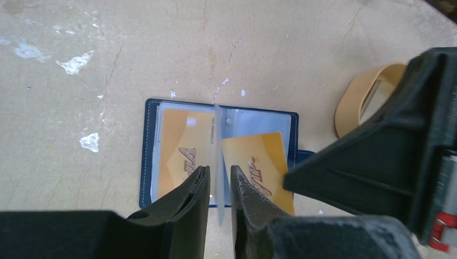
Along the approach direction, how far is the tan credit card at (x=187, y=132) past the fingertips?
Approximately 6.9 cm.
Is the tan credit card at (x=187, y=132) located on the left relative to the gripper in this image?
Yep.
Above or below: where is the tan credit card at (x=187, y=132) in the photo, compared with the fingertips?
Above.
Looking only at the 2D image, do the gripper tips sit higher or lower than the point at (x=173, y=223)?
Higher.
